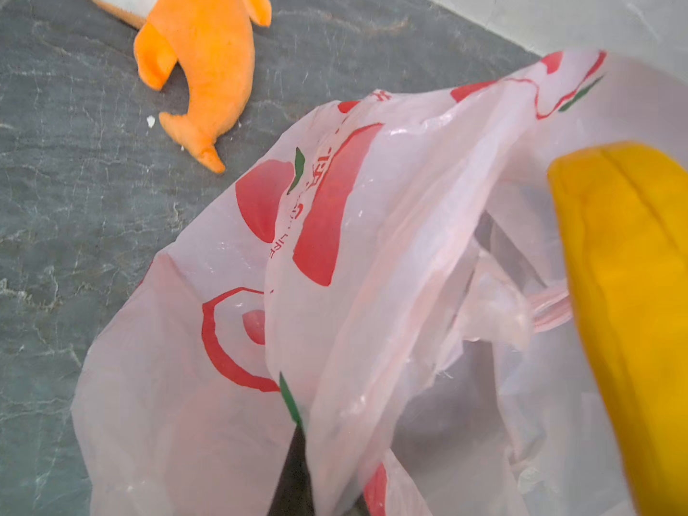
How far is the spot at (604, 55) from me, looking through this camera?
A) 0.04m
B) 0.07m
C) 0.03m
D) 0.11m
D
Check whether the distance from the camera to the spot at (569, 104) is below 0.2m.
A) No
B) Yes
B
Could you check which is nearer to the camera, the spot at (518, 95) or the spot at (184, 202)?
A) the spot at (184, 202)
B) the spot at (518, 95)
B
